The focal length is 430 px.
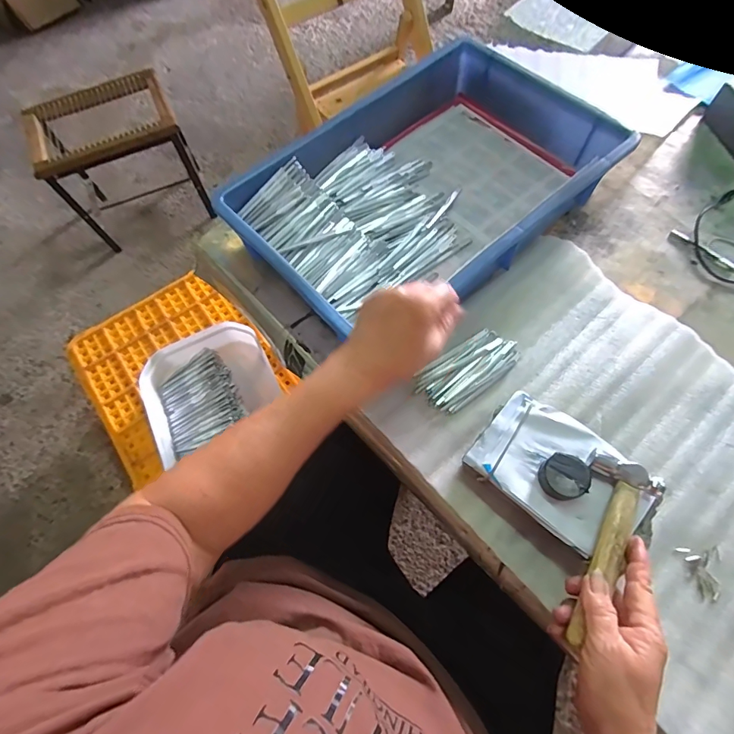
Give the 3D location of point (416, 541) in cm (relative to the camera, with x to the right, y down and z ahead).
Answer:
(11.1, 39.0, 95.6)

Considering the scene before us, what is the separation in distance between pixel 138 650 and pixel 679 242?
0.676 m

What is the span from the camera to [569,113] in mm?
564

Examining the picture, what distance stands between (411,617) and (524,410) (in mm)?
304

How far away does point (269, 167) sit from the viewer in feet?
1.723

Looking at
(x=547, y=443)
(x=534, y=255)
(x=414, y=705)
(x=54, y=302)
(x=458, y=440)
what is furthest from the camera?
(x=54, y=302)

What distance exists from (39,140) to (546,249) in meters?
1.249

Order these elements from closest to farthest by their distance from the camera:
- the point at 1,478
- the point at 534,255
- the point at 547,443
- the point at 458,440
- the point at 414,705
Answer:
1. the point at 414,705
2. the point at 547,443
3. the point at 458,440
4. the point at 534,255
5. the point at 1,478

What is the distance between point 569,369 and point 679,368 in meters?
0.110

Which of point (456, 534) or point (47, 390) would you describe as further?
point (47, 390)

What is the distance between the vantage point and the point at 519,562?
40.6 cm

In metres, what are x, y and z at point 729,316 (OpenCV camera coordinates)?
(0.416, -0.058, 0.493)

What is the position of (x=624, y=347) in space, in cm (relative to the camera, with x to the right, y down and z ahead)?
(28.7, -2.2, 47.7)

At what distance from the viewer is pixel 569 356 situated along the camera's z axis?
1.590 feet

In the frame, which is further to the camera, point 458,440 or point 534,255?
point 534,255

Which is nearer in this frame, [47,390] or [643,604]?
[643,604]

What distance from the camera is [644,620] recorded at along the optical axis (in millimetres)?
314

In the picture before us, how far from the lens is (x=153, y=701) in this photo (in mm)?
186

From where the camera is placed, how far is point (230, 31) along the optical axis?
1.779 metres

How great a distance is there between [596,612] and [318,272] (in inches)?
16.66

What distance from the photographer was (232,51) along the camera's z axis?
1726mm

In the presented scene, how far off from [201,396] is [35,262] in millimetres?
1011

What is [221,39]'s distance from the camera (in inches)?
69.59
